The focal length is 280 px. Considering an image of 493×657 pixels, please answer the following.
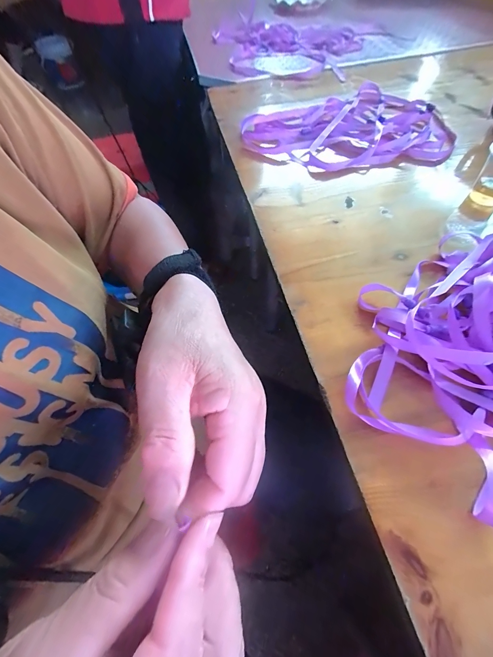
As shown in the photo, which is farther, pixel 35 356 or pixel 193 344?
pixel 35 356

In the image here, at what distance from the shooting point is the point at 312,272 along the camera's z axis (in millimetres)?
300

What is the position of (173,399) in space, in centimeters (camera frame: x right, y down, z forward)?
(-3.2, 3.2, 12.6)

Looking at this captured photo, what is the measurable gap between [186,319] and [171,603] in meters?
0.12

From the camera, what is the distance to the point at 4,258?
0.16 meters

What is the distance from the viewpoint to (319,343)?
250mm

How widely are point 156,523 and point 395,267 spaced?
0.975 ft

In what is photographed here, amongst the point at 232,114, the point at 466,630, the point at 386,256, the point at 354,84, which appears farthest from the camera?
the point at 354,84

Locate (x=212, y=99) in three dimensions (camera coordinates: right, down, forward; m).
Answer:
(-0.069, -0.468, 0.578)

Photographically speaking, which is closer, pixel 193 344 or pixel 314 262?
pixel 193 344

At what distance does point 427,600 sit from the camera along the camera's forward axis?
0.16 m

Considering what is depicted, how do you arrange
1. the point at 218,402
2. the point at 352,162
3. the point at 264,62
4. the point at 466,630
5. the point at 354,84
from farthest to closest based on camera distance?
the point at 264,62, the point at 354,84, the point at 352,162, the point at 466,630, the point at 218,402

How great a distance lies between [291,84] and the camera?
57.9cm

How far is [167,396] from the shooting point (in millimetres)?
126

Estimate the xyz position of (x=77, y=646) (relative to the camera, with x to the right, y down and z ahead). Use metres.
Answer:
(-0.058, 0.109, 0.097)

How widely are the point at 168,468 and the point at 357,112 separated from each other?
58.0 centimetres

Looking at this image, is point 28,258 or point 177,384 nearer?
point 177,384

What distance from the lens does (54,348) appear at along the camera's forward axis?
17.1 centimetres

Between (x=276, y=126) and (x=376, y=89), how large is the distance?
208mm

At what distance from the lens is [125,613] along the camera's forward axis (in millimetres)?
103

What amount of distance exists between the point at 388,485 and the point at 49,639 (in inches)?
7.35

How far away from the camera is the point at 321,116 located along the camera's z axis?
0.46m

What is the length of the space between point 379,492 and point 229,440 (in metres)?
0.13
